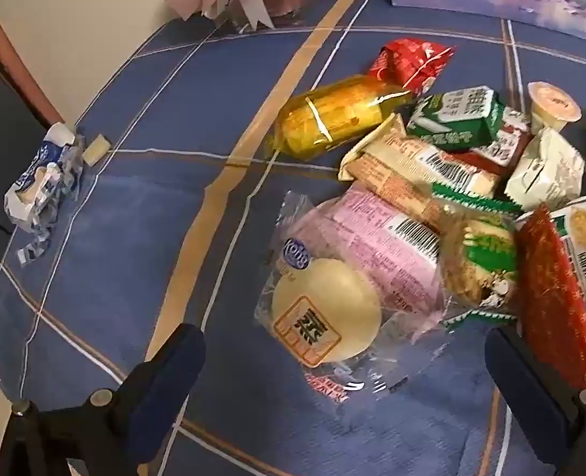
<question>Find which of point column 509, row 135 and point column 469, row 375 lies farther from the camera.</question>
<answer>point column 509, row 135</answer>
<question>So how far is point column 245, row 362 from point column 509, row 135?</question>
<answer>23.6 cm</answer>
<question>Which is more close to camera, point column 245, row 362 or point column 336, row 270?</question>
<answer>point column 336, row 270</answer>
<question>Need depth of point column 491, row 394 from the camera.</question>
<answer>14.5 cm</answer>
<question>the depth at point column 231, row 406?</question>
<answer>18.9 cm</answer>
<question>distance camera point column 410, row 214</question>
<answer>19.1 cm</answer>
